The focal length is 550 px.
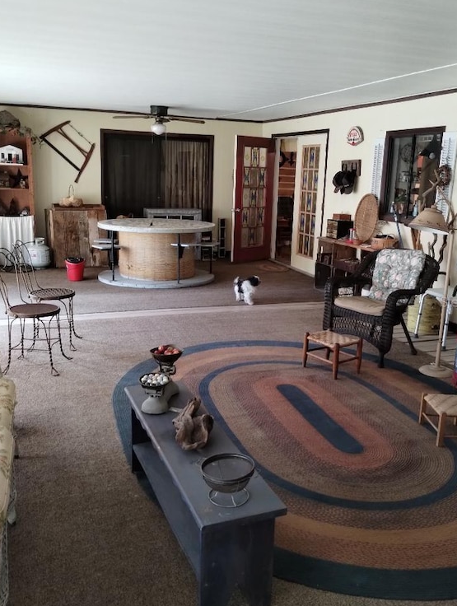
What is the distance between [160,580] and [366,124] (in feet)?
20.2

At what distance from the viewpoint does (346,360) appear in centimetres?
439

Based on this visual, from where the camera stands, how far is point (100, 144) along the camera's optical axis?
8.84 m

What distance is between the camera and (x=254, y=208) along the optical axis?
921 cm

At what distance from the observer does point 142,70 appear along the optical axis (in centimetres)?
492

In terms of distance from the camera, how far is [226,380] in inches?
165

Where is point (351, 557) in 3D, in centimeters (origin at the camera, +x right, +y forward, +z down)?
(53, 236, 109)

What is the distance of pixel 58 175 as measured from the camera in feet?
28.8

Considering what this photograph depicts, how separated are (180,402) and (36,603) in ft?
3.41

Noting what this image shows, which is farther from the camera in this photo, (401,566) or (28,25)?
(28,25)

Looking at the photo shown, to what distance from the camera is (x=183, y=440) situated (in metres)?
2.32

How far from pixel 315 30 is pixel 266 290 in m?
4.28

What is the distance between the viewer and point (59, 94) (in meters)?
7.00

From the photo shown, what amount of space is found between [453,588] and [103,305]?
15.8ft

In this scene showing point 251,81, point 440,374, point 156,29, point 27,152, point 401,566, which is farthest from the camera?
point 27,152

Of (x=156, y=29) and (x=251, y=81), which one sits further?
(x=251, y=81)

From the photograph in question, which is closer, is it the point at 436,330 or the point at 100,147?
the point at 436,330

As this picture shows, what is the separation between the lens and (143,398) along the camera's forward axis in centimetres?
279

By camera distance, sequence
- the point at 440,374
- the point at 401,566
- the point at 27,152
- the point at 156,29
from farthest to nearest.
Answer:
the point at 27,152
the point at 440,374
the point at 156,29
the point at 401,566

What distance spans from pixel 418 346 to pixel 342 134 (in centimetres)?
351

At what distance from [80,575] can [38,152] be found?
25.1ft

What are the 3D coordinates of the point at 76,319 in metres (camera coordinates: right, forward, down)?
(-1.57, 5.70, 0.17)

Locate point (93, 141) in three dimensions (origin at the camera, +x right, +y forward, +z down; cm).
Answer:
(-216, 880, -258)
